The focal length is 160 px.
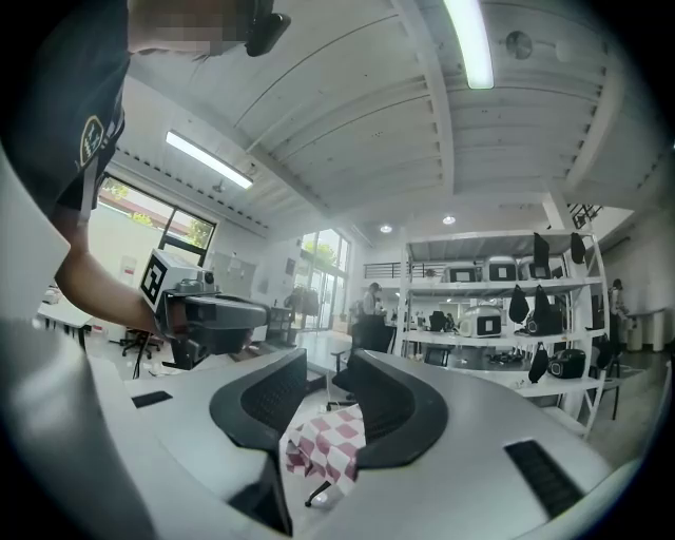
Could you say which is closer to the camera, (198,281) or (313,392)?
(198,281)

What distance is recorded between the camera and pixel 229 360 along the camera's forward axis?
2.32 m

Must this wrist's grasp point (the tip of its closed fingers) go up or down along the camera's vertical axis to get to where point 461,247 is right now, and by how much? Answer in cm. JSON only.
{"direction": "up", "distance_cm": 28.6}

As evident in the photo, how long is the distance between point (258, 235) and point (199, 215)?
1.45m

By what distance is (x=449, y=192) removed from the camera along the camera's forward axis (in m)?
1.73

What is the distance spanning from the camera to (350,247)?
6376 mm

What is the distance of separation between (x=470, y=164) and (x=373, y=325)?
2376mm

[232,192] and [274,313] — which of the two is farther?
[274,313]

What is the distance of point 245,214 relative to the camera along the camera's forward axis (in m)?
3.26

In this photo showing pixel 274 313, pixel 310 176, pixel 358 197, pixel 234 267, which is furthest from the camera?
pixel 274 313

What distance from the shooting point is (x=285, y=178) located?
1968 mm

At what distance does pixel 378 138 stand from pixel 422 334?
2.00 metres

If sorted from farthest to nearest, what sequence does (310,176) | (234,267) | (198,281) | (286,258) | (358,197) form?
(286,258) → (234,267) → (358,197) → (310,176) → (198,281)

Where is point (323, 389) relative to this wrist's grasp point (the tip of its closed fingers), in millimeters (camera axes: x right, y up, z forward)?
(-176, -1654, 1883)

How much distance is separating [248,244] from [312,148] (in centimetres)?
275.3

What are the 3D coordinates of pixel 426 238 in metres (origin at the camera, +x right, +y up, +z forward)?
(0.828, 0.295, 1.334)

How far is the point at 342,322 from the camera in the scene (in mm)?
5927

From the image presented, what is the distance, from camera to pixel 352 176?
2022 millimetres

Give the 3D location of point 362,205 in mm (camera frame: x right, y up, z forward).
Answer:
(427, 1073, 2470)

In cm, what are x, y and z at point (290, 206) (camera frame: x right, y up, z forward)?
(-86.0, 123.2, 284.7)

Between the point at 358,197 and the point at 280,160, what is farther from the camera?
the point at 358,197

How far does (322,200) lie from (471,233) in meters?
2.25

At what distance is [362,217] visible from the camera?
2.52m

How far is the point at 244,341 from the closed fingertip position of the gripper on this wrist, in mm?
173

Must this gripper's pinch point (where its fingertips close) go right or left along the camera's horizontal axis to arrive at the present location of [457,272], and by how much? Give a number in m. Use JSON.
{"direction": "right", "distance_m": 1.097}

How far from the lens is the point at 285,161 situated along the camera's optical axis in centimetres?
184.7

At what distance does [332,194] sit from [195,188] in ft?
8.86
